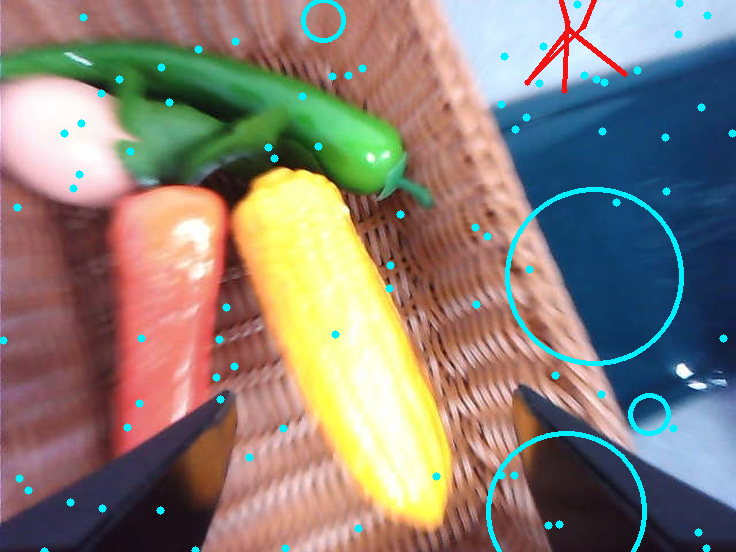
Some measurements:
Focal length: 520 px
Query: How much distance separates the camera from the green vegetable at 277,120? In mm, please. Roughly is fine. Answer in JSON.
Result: {"result_mm": 207}
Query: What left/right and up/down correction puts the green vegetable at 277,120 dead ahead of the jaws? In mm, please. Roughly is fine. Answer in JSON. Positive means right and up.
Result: {"right_mm": -40, "up_mm": 56}
